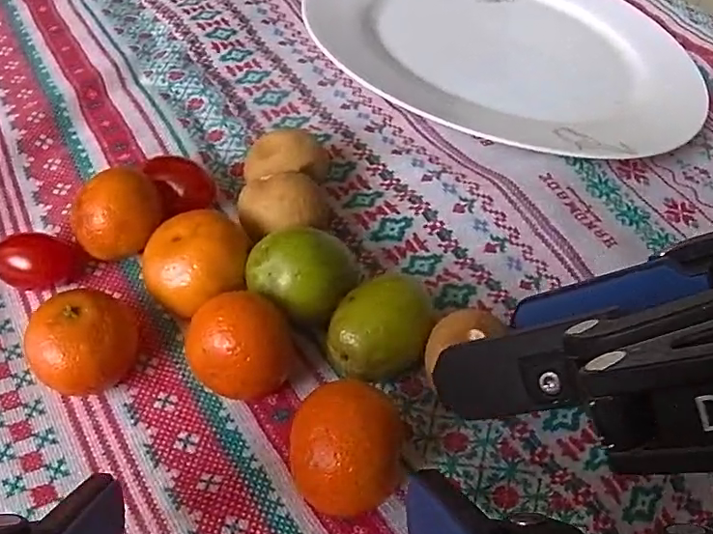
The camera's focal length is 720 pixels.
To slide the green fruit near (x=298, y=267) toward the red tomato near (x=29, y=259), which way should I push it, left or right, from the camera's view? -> left
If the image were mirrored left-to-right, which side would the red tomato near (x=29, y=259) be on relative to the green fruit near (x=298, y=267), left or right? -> right
